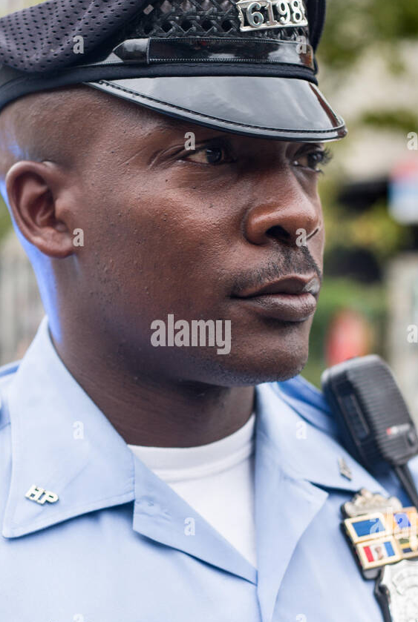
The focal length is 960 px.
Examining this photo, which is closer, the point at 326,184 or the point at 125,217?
the point at 125,217

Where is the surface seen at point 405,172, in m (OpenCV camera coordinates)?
(1.87, -1.32, 9.27)

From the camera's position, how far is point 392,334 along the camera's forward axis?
17.5m

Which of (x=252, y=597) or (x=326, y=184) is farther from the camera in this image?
(x=326, y=184)

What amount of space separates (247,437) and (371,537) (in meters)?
0.33

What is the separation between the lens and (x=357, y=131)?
15339mm

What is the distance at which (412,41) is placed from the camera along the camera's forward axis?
46.3 ft

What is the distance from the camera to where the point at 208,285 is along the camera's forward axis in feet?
5.47

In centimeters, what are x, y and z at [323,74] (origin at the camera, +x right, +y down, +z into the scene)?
(149, -308, 1276)

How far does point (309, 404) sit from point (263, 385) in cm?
20

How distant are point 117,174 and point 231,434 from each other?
60 cm

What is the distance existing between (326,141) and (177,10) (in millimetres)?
353

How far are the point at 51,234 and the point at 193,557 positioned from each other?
66cm

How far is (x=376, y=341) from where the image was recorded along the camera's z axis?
17543mm

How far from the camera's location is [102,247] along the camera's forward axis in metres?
1.75

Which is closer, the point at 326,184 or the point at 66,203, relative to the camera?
the point at 66,203

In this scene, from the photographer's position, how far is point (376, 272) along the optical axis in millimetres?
22689

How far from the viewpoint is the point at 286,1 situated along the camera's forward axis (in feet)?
5.94

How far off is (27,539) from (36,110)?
79 cm

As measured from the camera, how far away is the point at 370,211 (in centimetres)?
2036

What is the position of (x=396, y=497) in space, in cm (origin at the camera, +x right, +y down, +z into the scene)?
(42, 41, 211)
